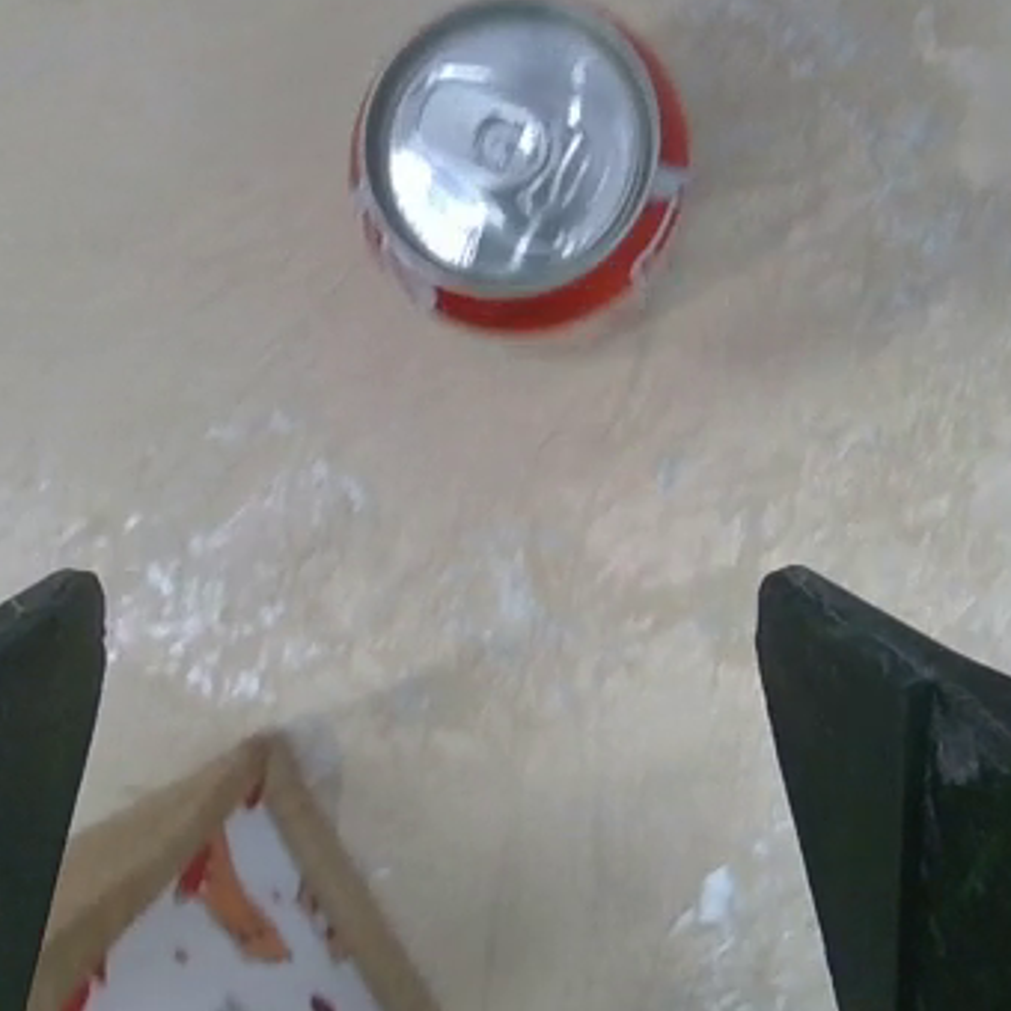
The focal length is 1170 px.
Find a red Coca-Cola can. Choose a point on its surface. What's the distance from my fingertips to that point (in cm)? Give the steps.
Where the fingertips would meet: at (429, 592), depth ≈ 15.0 cm
Red Coca-Cola can: at (521, 141), depth ≈ 20.9 cm
Ahead = object depth − fingertip depth = 20.9 − 15.0 = 5.9 cm
Right of the fingertips ≈ 1.6 cm
Down from the fingertips ≈ -7.4 cm
Distance = √(ahead² + right² + down²) = √(5.9² + 1.6² + (-7.4)²) = 9.6 cm
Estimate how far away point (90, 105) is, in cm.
34.4
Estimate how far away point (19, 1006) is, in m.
0.12
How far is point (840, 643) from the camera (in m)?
0.12
